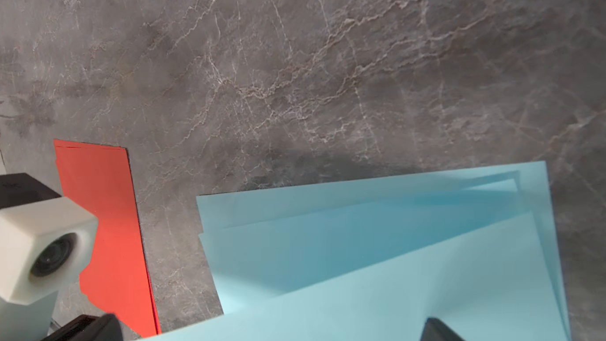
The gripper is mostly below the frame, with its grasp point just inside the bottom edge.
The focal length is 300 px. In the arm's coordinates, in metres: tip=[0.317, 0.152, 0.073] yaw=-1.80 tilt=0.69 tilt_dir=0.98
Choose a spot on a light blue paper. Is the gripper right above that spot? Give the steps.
Light blue paper: pixel (227, 210)
Where the gripper would land: (353, 249)
Offset right in the picture ≈ -0.086 m
Offset up in the picture ≈ -0.002 m
Picture right, in the arm's axes = (cos(yaw), sin(yaw)) = (cos(-1.80), sin(-1.80)) = (-0.227, -0.974)
Picture up, in the arm's axes = (-sin(yaw), cos(yaw)) = (0.974, -0.227)
Move = offset right × picture right + offset up × picture up = -0.086 × (-0.227, -0.974) + (-0.002) × (0.974, -0.227) = (0.018, 0.084) m
Goal = tip + move = (0.317, 0.152) + (0.018, 0.084) = (0.335, 0.236) m
Distance to move = √(0.018² + 0.084²) = 0.086 m
Lined up (within 0.02 m)? 0.086 ≥ 0.02, so no
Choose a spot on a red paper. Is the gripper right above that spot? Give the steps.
Red paper: pixel (94, 171)
Where the gripper would land: (353, 249)
Offset right in the picture ≈ -0.291 m
Offset up in the picture ≈ -0.011 m (measured in the arm's xy plane; from this camera angle, the point appears above the landing spot)
Picture right, in the arm's axes = (cos(yaw), sin(yaw)) = (cos(-1.80), sin(-1.80)) = (-0.227, -0.974)
Picture up, in the arm's axes = (-sin(yaw), cos(yaw)) = (0.974, -0.227)
Move = offset right × picture right + offset up × picture up = -0.291 × (-0.227, -0.974) + (-0.011) × (0.974, -0.227) = (0.055, 0.286) m
Goal = tip + move = (0.317, 0.152) + (0.055, 0.286) = (0.372, 0.438) m
Distance to move = √(0.055² + 0.286²) = 0.291 m
Lined up (within 0.02 m)? 0.291 ≥ 0.02, so no
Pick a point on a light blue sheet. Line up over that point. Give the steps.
Light blue sheet: pixel (271, 258)
Where the gripper would land: (353, 249)
Offset right in the picture ≈ -0.049 m
Offset up in the picture ≈ -0.022 m
Picture right, in the arm's axes = (cos(yaw), sin(yaw)) = (cos(-1.80), sin(-1.80)) = (-0.227, -0.974)
Picture up, in the arm's axes = (-sin(yaw), cos(yaw)) = (0.974, -0.227)
Move = offset right × picture right + offset up × picture up = -0.049 × (-0.227, -0.974) + (-0.022) × (0.974, -0.227) = (-0.010, 0.053) m
Goal = tip + move = (0.317, 0.152) + (-0.010, 0.053) = (0.307, 0.205) m
Distance to move = √((-0.010)² + 0.053²) = 0.054 m
Already lined up (within 0.02 m)? 0.054 ≥ 0.02, so no
